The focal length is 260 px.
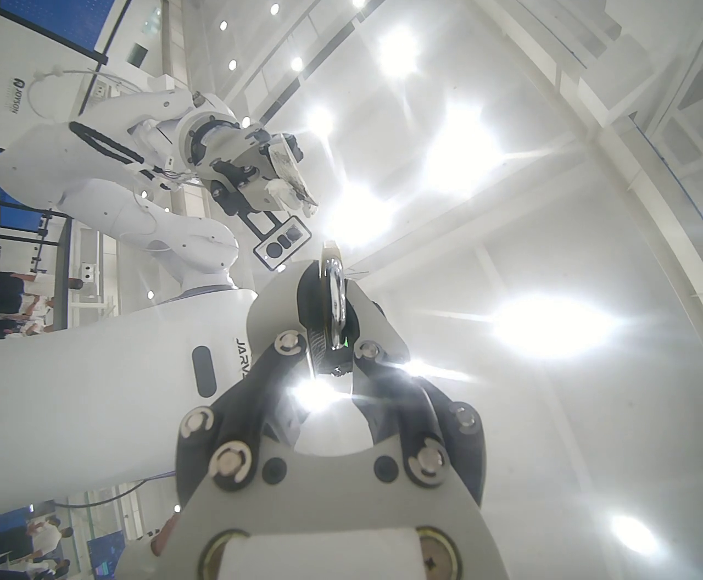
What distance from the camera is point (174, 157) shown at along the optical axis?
0.899 feet

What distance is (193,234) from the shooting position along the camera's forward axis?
0.486 metres

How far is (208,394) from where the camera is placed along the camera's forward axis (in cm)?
36.2

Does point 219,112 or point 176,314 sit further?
point 176,314

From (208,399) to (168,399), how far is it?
0.051 meters

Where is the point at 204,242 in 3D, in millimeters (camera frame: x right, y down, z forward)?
(-261, -91, 496)

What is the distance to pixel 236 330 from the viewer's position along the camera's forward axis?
16.03 inches

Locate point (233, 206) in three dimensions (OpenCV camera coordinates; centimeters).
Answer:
(-9.2, -7.1, 22.1)

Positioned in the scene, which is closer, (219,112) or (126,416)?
(219,112)

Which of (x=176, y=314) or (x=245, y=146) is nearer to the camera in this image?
(x=245, y=146)

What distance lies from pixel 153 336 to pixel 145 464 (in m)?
0.165

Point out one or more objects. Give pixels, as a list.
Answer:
- steel shackle [334,299]

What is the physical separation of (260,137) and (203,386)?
32.7 centimetres

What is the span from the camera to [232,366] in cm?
38.2

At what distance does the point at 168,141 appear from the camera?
28.4cm

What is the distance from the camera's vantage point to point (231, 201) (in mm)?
218

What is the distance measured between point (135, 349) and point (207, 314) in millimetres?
102

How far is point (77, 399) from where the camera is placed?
0.987 feet
